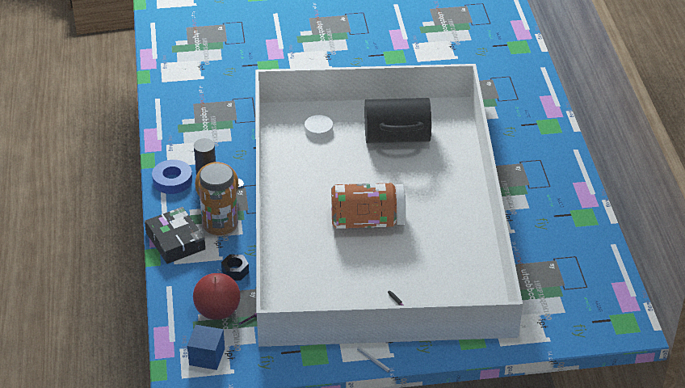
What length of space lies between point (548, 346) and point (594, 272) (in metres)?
0.183

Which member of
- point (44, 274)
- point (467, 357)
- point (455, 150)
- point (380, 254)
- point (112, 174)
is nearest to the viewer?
point (467, 357)

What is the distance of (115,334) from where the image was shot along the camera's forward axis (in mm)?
3011

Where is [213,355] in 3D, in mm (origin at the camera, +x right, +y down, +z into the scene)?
(-192, 240, 2100)

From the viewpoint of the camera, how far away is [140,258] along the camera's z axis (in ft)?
10.437

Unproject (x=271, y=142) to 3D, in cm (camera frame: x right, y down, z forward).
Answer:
(-12.6, -9.1, 251.1)

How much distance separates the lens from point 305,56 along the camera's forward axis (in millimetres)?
2707

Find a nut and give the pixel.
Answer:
[235, 263]

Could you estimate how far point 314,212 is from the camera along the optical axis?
2.377 metres

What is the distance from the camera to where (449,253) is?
2.304 metres

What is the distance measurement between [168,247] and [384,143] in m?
0.462

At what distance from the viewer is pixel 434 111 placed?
8.455ft

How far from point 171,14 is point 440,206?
2.487 feet

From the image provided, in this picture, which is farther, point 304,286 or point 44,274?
point 44,274

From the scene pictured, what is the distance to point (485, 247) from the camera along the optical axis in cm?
231.4

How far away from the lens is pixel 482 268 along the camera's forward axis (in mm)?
2278

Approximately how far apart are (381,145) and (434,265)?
1.023ft

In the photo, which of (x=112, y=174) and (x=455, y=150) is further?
(x=112, y=174)

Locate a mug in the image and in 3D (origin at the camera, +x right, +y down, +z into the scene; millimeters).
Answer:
(397,120), at (96, -127, 2458)
